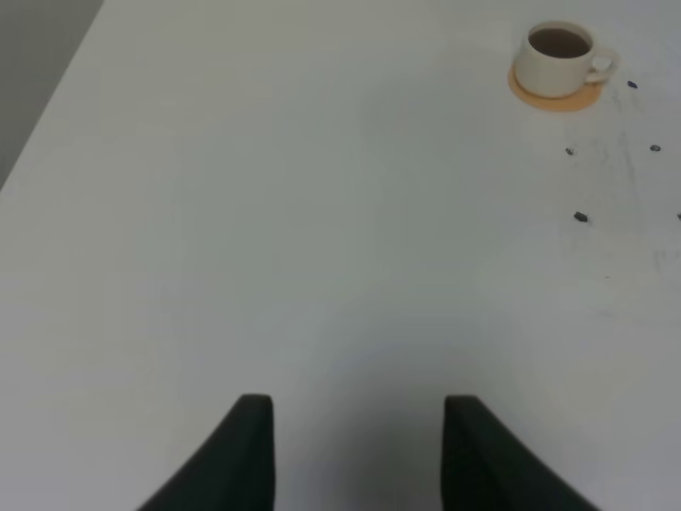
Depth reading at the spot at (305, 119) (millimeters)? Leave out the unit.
504
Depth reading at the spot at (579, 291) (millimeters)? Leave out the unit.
410
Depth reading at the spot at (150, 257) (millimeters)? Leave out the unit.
427
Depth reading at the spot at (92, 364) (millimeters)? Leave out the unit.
381
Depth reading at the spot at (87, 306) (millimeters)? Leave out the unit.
405
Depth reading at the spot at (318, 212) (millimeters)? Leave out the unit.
449
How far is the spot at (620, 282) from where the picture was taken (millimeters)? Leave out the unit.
414
